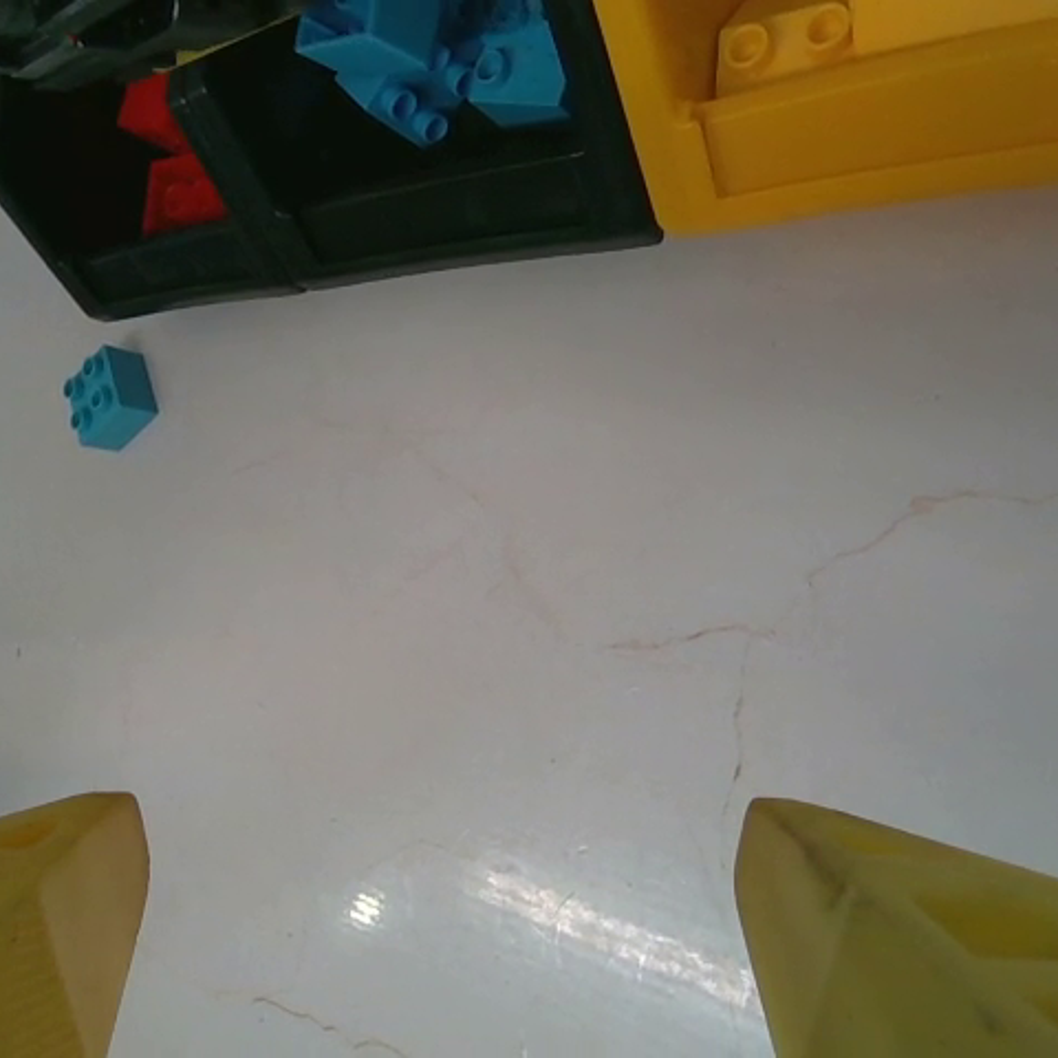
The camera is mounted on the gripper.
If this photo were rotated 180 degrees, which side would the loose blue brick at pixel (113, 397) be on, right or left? right
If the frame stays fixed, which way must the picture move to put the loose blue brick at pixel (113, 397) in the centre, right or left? right
